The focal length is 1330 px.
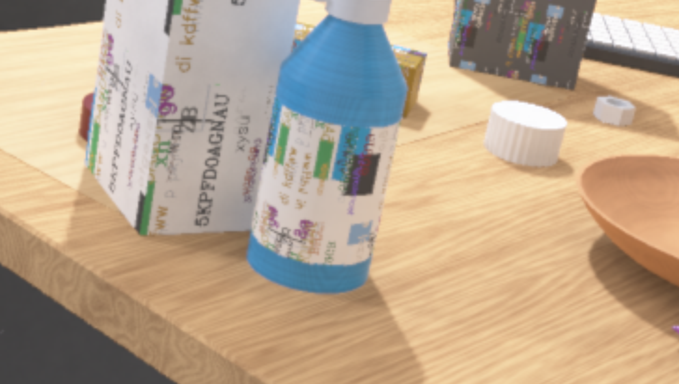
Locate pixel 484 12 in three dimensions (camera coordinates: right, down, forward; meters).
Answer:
(0.113, -0.141, 1.031)

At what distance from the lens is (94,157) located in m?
0.712

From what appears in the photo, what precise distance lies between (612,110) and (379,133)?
41.5 centimetres

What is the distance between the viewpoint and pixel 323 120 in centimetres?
60.4

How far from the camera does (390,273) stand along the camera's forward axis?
2.205 ft

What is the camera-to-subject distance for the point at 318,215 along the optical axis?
0.620 metres

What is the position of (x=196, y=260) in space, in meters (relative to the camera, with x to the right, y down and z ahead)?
(-0.069, 0.033, 0.645)

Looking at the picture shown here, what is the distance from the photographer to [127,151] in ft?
2.191

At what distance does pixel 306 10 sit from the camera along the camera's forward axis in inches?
44.59

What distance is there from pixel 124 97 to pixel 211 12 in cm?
7.8

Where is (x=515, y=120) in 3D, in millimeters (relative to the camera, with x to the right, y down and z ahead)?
(115, -47, 860)

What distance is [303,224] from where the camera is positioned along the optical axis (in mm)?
623

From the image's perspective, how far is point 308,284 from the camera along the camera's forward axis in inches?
24.94

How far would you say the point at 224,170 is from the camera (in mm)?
663
